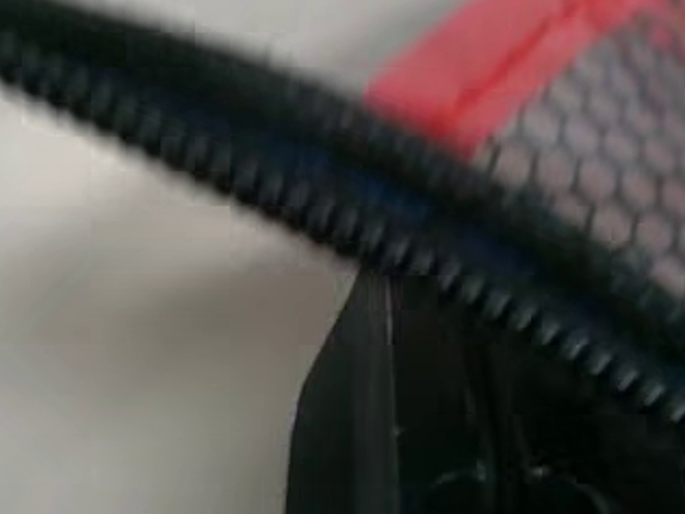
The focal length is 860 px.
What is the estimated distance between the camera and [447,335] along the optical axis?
68 millimetres

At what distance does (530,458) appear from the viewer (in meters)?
0.062

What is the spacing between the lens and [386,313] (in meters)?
0.068

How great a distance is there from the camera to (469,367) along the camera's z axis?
0.066m

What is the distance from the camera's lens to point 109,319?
3.94 inches

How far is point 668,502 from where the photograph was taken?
62mm
